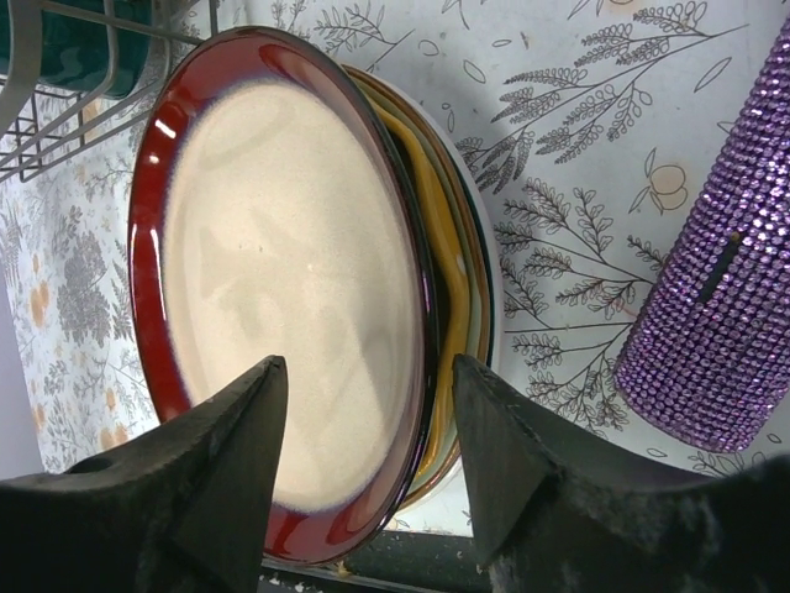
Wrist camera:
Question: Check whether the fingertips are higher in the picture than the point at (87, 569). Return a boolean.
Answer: True.

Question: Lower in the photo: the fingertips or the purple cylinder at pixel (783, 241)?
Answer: The fingertips are lower in the photo.

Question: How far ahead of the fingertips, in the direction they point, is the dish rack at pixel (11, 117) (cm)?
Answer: Close to 13.4cm.

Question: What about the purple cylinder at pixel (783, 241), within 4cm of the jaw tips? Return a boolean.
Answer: false

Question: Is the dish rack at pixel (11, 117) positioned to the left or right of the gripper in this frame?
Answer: Left, that's it.

